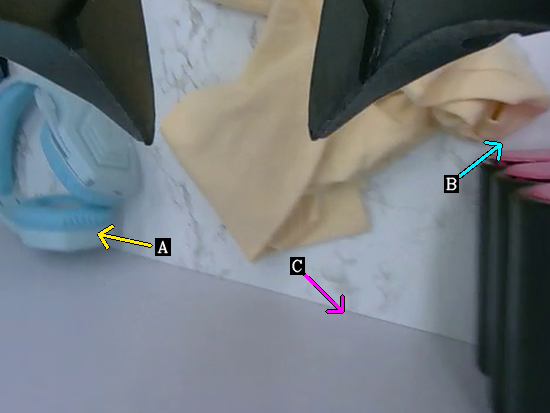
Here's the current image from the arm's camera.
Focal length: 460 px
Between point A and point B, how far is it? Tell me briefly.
The real-world distance between point B and point A is approximately 396 millimeters.

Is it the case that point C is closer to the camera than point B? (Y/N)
N

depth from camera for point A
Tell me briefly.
The distance from the camera to point A is 471 millimeters.

